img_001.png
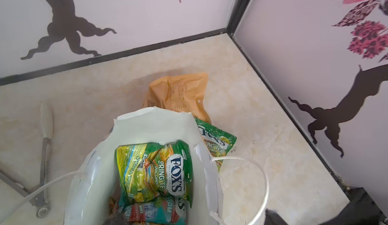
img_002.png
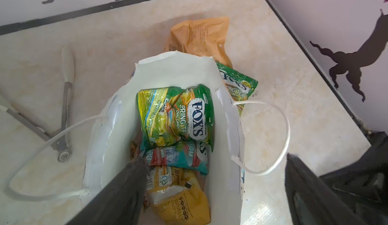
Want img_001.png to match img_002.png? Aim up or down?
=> down
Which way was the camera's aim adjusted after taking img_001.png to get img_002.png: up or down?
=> down
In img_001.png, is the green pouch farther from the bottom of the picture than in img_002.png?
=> no
